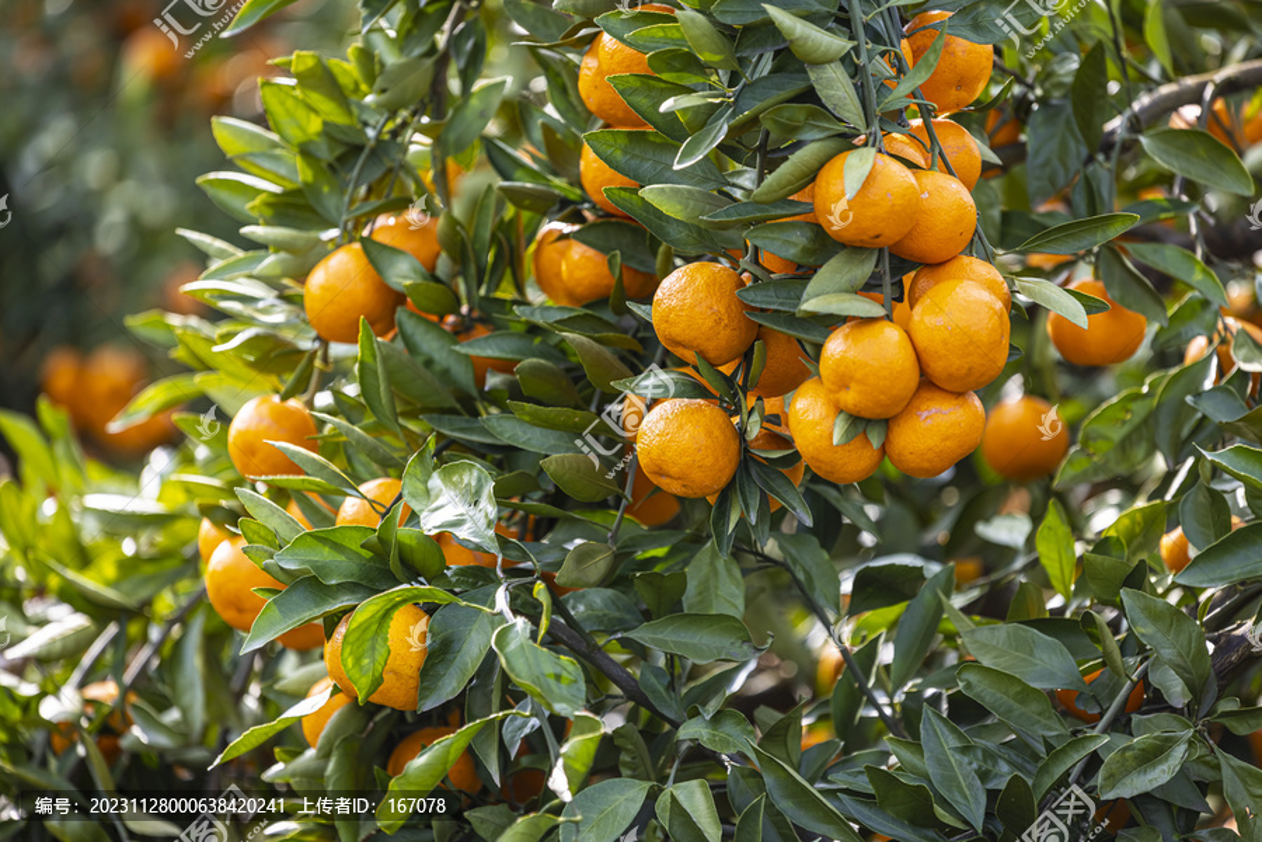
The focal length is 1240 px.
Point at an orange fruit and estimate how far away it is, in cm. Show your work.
Pixel: (243, 597)
Edges: (211, 559), (309, 649)
Apparent span = √((309 - 211)² + (649 - 559)²) = 133 px
Actual span ≈ 7.3 cm
Depth = focal length · actual span / apparent span = 1240 · 7.3 / 133 = 68.1 cm
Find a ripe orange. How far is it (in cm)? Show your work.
Pixel: (607, 66)
Edges: (600, 118), (641, 6)
Apparent span = √((641 - 600)² + (118 - 6)²) = 119 px
Actual span ≈ 6.0 cm
Depth = focal length · actual span / apparent span = 1240 · 6.0 / 119 = 62.5 cm
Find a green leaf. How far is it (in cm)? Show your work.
Pixel: (699, 637)
Edges: (627, 632), (760, 650)
Apparent span = √((760 - 627)² + (650 - 632)²) = 134 px
Actual span ≈ 6.5 cm
Depth = focal length · actual span / apparent span = 1240 · 6.5 / 134 = 60.1 cm
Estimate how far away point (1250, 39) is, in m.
0.851
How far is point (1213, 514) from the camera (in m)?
0.643
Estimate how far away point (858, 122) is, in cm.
51.5
